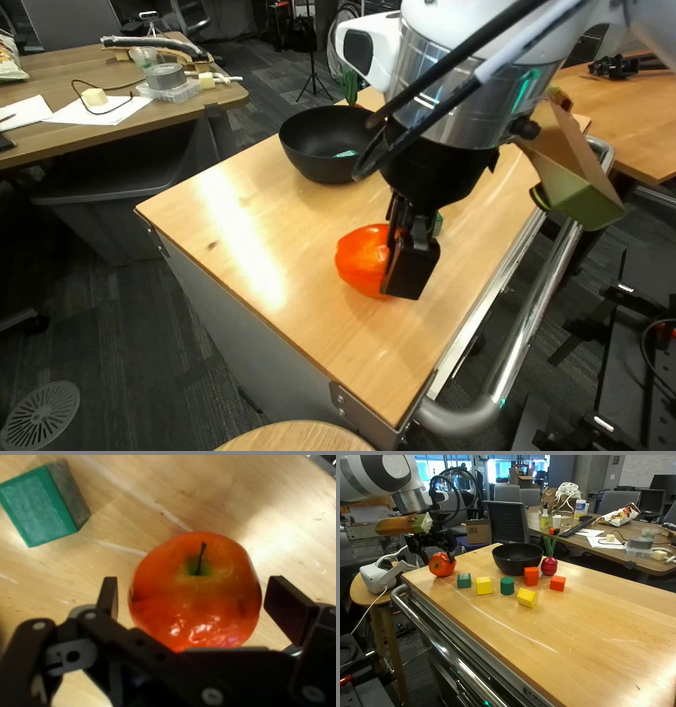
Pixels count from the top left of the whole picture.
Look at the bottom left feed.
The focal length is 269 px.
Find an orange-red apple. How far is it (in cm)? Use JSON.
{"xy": [195, 598], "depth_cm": 13.2}
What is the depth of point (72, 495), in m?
0.169
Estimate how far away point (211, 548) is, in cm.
14.5
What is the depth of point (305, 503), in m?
0.169
